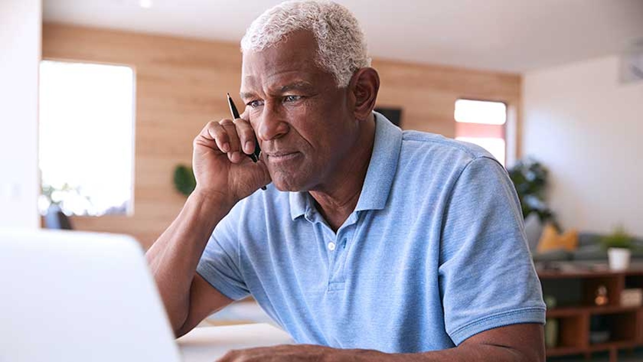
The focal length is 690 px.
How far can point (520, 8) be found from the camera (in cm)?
639

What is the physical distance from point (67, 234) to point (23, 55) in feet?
18.4

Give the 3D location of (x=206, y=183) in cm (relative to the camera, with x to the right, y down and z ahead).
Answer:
(-22, 1, 135)

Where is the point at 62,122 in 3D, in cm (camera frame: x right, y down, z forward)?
(-275, -63, 736)

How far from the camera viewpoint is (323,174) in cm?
121

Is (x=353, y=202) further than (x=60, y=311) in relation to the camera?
Yes

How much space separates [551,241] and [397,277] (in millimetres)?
6863

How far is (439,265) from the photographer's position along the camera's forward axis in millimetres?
1065

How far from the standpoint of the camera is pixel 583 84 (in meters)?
8.80

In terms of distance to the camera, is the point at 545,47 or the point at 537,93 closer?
the point at 545,47

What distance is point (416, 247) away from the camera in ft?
3.57

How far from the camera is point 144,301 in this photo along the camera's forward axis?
1.65 ft

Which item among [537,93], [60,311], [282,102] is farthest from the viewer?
[537,93]

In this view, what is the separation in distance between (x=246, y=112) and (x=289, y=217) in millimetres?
217

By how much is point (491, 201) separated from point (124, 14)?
649cm

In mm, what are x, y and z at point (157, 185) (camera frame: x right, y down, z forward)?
(-1828, 53, 7715)

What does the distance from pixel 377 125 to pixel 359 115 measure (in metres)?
0.06

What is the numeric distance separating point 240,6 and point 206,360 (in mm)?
5649

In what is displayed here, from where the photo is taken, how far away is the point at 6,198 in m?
5.36

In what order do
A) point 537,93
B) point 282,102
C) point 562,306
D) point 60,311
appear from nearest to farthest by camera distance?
point 60,311 → point 282,102 → point 562,306 → point 537,93

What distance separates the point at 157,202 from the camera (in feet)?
25.3

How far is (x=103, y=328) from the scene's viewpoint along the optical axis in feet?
1.66

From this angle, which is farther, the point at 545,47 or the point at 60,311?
the point at 545,47
